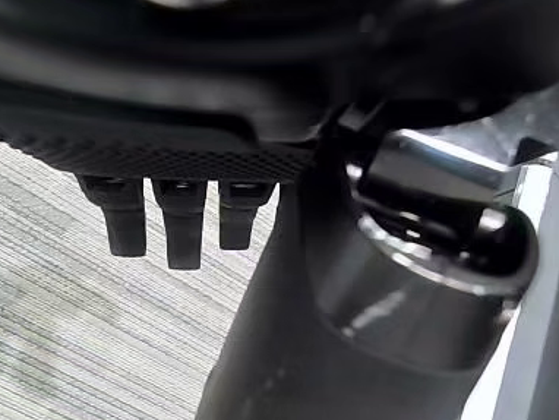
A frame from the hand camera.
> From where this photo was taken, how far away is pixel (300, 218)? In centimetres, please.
roughly 7cm
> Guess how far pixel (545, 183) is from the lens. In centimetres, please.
roughly 77cm
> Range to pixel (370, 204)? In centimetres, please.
roughly 6cm
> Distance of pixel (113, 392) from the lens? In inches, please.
roughly 21in
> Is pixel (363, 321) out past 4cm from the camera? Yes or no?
yes
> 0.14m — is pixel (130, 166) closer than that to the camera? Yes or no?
yes
